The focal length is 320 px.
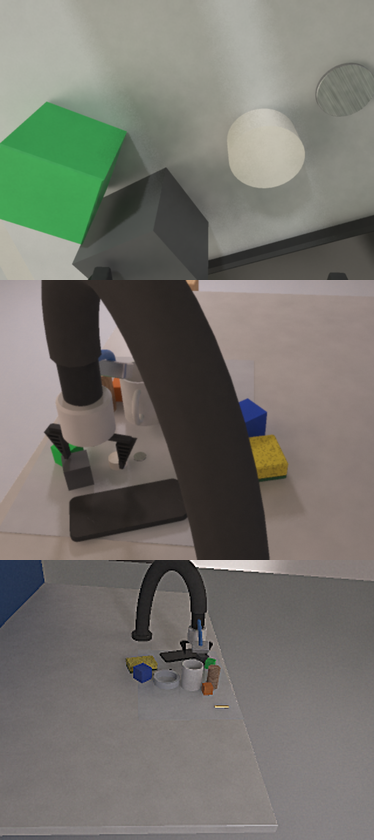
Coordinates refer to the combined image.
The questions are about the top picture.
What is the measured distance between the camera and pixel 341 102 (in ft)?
0.376

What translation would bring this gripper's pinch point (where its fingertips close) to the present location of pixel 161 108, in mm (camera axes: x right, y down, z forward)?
(-21, -62, 9)

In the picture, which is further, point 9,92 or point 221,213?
point 221,213

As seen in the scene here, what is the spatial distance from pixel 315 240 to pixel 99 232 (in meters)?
0.095

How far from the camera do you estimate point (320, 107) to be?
11.6 cm

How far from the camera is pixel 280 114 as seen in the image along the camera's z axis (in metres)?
0.117

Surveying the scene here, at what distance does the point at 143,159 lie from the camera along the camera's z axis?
0.443 feet

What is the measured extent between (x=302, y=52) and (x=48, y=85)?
93 mm

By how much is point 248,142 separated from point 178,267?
0.168 ft

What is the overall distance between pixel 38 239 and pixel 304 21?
15.9cm

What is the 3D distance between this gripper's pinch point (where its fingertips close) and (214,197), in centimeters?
3.8

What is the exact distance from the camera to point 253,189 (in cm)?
14.0

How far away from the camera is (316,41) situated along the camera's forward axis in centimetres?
10.6

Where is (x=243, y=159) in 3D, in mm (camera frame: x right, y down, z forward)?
(20, 7, 115)

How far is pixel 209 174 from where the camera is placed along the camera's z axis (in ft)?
0.449

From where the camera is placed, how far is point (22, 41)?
113 millimetres

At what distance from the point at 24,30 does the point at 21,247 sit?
11.7cm

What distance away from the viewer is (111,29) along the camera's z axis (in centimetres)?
10.9

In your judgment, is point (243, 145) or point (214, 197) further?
point (214, 197)

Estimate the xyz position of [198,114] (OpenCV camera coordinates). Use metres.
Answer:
(0.005, -0.010, 0.123)

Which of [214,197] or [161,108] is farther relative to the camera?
[214,197]

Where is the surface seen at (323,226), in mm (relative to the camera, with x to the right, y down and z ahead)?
(64, 41, 148)
